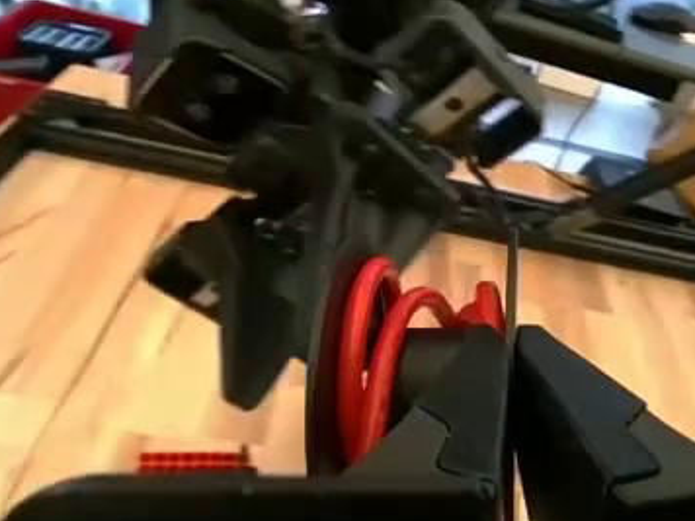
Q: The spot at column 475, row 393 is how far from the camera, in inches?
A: 3.0 inches
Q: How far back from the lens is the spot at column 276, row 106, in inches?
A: 9.6 inches
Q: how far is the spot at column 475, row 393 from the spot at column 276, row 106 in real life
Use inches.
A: 7.4 inches
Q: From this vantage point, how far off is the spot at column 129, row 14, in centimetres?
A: 255.6 centimetres
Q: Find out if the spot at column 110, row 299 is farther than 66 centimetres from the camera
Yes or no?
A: No
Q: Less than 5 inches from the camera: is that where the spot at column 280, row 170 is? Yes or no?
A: No
